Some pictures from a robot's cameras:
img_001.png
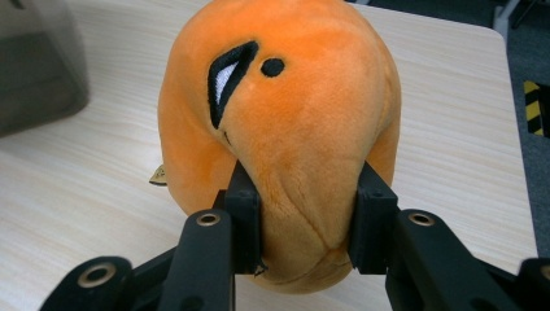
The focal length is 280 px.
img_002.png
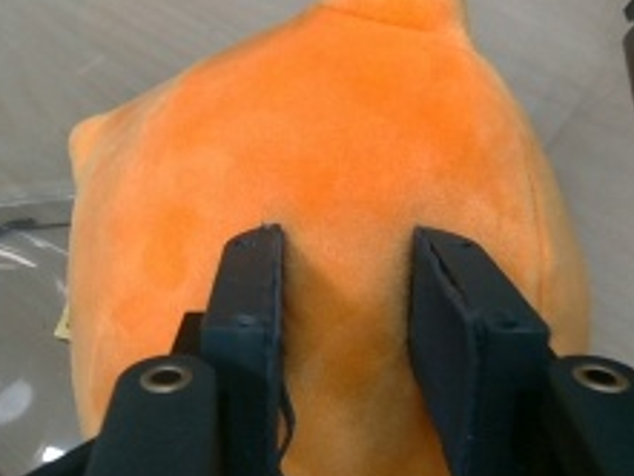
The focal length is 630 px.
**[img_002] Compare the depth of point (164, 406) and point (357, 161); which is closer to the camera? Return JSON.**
{"result": "point (164, 406)"}

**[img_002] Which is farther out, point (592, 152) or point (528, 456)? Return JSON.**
{"result": "point (592, 152)"}

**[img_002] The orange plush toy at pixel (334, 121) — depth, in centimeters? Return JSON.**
{"result_cm": 12}

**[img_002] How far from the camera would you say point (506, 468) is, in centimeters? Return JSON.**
{"result_cm": 8}

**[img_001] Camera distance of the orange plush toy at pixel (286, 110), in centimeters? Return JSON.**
{"result_cm": 7}

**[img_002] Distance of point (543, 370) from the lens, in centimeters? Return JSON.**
{"result_cm": 7}

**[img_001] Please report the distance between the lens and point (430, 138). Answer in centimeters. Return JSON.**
{"result_cm": 27}

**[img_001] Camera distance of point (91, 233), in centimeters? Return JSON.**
{"result_cm": 21}

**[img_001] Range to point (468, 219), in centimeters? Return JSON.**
{"result_cm": 22}

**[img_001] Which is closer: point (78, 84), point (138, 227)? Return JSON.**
{"result": "point (138, 227)"}

